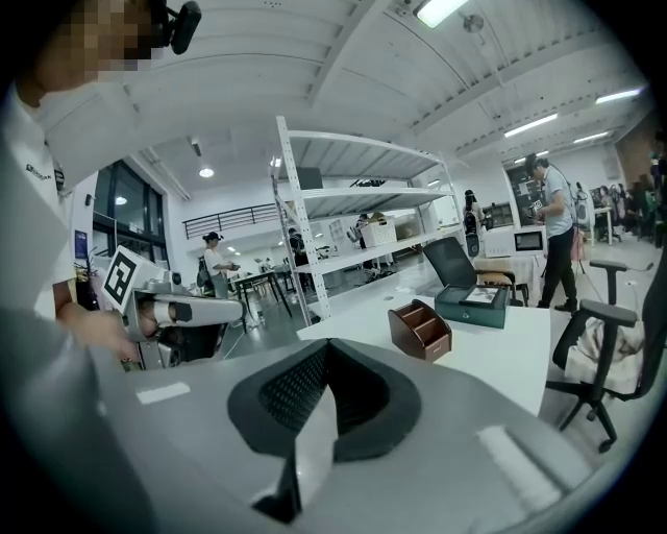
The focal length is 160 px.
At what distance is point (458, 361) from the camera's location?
291 millimetres

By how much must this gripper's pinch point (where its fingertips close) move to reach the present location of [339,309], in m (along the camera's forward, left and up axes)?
(1.035, -0.071, -0.296)

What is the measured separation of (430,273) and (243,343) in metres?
2.249

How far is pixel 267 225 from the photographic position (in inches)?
240.50

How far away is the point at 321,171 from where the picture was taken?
55.84 inches

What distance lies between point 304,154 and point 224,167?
5.432 metres

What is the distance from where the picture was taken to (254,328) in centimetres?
207.8

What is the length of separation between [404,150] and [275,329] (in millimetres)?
2520

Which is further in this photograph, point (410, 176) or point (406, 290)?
point (410, 176)

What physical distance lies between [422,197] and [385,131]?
4.572ft

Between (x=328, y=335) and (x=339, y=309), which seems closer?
(x=328, y=335)

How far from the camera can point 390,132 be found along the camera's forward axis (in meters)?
2.005

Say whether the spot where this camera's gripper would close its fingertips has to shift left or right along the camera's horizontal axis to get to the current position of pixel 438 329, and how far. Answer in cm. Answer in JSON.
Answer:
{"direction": "right", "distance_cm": 30.2}

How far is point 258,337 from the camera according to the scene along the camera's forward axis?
1752mm

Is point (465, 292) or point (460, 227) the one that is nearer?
point (465, 292)

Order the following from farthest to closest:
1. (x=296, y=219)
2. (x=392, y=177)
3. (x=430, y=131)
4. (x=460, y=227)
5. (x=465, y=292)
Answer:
(x=430, y=131), (x=392, y=177), (x=460, y=227), (x=296, y=219), (x=465, y=292)

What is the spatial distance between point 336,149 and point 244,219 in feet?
19.886

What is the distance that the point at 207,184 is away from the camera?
4.923 m

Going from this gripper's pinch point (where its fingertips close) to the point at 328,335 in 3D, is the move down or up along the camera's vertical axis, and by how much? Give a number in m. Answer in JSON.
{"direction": "down", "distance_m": 0.250}

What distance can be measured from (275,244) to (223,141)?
157.95 inches

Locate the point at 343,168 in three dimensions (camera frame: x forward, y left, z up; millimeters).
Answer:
(1447, -128, 941)

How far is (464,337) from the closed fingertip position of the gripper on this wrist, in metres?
0.503

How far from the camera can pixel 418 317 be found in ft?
1.363

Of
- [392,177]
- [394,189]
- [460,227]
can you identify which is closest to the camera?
[394,189]

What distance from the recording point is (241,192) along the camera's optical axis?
5.805 metres

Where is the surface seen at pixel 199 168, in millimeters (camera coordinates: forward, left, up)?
(3908, 4388, 3143)

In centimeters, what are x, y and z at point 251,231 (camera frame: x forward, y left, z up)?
(590.4, 317.1, 125.4)
